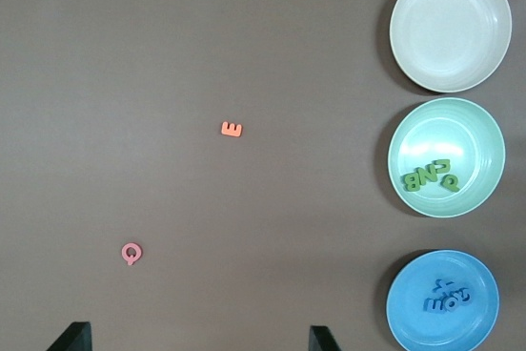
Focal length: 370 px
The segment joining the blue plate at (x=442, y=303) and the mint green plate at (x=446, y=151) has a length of 0.268 metres.
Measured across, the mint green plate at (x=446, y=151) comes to 0.193 metres.
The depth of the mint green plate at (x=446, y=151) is 0.626 metres.
